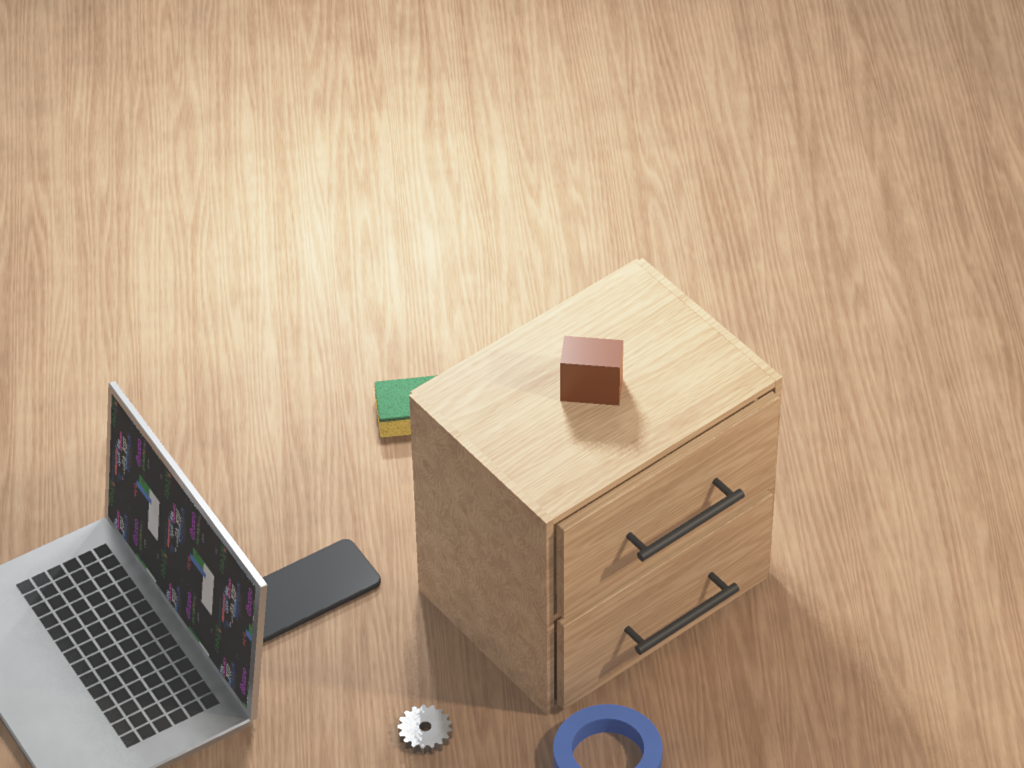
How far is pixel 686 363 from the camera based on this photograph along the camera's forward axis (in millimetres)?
3604

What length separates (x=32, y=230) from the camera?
13.767 ft

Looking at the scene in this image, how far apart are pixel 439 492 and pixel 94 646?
425 mm

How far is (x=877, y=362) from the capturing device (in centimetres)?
403.2

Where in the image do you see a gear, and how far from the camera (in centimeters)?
(425,738), 365.3 centimeters

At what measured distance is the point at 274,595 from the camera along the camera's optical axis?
3.79 metres

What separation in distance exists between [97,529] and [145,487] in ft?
0.50

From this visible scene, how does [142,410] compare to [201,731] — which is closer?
[201,731]

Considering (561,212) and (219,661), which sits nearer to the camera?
(219,661)

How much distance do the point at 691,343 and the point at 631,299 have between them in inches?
3.51

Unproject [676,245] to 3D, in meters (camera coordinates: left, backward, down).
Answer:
(-0.198, -4.166, -0.166)

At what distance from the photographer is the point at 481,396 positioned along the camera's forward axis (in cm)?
357.5

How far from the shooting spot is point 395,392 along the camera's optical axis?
156.03 inches

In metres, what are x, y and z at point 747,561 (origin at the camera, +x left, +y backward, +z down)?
(-0.254, -3.748, 0.192)

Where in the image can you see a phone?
(316, 586)

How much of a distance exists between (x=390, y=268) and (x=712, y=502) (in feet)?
2.24

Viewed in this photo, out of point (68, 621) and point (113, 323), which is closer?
point (68, 621)

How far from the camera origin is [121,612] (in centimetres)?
377.3

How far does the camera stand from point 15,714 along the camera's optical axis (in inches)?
144.93
